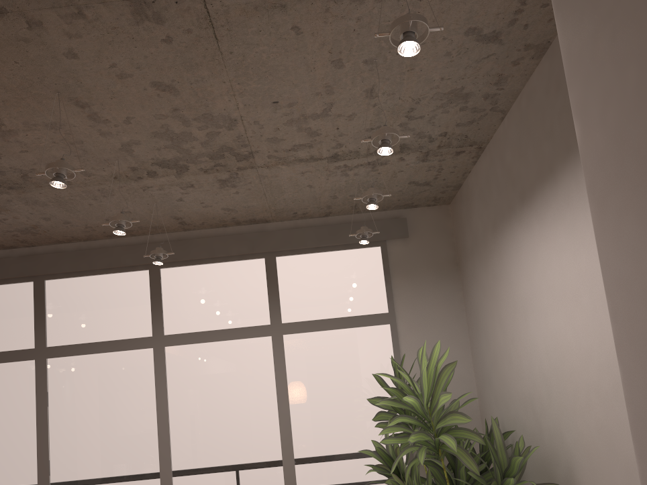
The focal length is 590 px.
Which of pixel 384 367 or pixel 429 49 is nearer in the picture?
pixel 429 49

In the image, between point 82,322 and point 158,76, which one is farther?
point 82,322

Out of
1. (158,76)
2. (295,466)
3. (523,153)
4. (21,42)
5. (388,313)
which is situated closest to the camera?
(21,42)

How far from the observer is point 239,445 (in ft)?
15.7

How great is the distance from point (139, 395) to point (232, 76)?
307 centimetres

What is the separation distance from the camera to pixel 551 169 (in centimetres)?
307

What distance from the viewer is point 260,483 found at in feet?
15.4

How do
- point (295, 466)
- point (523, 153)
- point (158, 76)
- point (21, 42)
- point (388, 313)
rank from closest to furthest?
point (21, 42) < point (158, 76) < point (523, 153) < point (295, 466) < point (388, 313)

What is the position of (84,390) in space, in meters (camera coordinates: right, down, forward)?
(-2.03, 1.25, 4.91)

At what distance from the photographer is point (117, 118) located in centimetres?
321

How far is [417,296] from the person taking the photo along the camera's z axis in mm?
5099

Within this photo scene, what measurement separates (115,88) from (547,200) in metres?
2.25

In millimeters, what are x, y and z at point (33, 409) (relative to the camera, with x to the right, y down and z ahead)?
(-2452, 1410, 4867)

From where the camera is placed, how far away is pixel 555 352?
317 cm

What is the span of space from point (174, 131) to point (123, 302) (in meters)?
2.22

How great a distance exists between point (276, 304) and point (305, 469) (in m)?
1.40

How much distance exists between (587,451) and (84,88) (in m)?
3.01

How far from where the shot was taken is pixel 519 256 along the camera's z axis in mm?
3624

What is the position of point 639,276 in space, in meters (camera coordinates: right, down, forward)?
(0.52, 0.06, 0.98)

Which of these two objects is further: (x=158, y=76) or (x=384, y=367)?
(x=384, y=367)

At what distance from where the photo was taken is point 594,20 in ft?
3.57

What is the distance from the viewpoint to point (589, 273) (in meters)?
2.72

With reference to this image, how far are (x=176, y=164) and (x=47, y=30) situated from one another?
1442 mm
